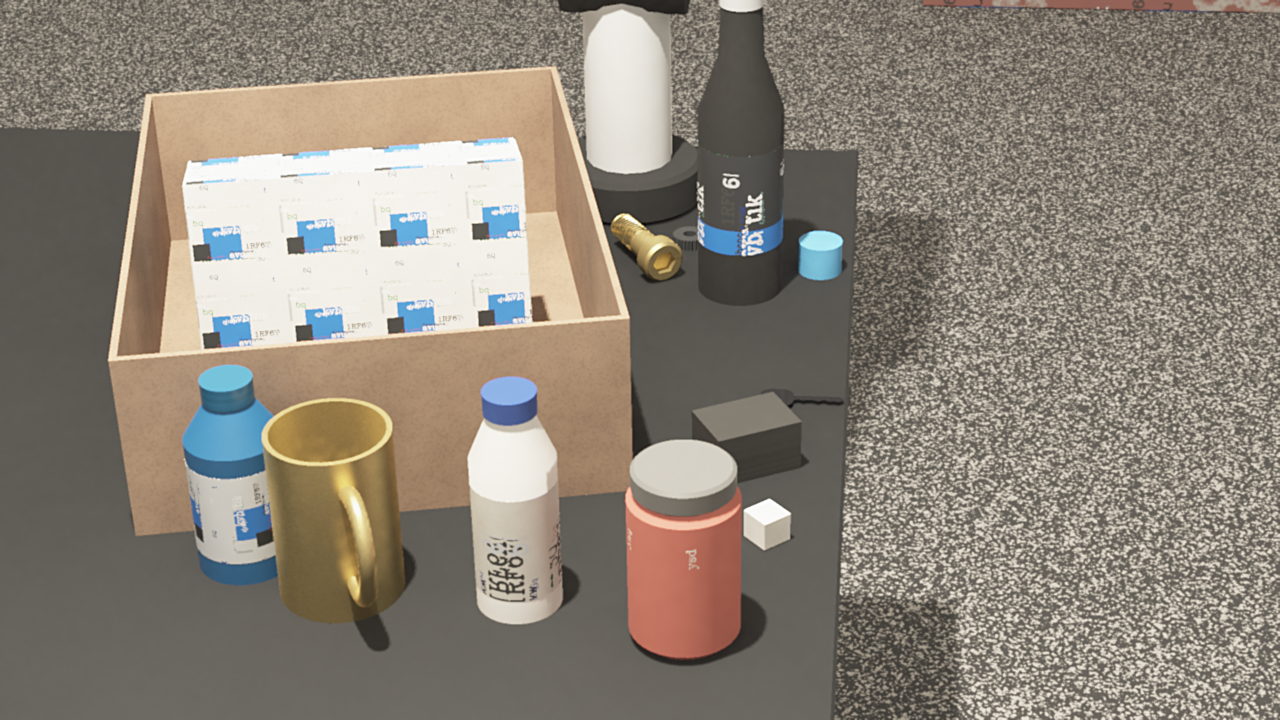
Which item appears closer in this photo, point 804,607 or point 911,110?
point 804,607

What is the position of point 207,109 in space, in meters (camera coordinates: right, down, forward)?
(-0.317, -0.183, 1.599)

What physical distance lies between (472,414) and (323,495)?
0.462ft

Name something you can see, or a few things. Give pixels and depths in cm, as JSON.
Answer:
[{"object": "bottle", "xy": [740, 165], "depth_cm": 149.3}, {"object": "bolt", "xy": [648, 248], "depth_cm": 156.8}]

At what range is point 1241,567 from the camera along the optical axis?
245.9 cm

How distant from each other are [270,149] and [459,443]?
0.412 m

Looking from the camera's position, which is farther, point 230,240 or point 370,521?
point 230,240

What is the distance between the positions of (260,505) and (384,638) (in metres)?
0.106

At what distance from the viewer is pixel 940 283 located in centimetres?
307.2

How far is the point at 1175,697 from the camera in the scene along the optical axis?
2.259 metres

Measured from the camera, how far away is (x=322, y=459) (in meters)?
1.251

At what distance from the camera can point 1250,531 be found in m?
2.522

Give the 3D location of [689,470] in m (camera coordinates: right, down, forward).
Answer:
(0.026, 0.058, 1.155)

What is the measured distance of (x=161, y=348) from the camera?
59.06 inches

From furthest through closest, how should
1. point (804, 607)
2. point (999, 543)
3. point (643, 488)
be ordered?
point (999, 543) > point (804, 607) > point (643, 488)

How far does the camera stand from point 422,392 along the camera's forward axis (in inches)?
50.60

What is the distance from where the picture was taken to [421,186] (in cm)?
138.3

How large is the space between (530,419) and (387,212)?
266 mm
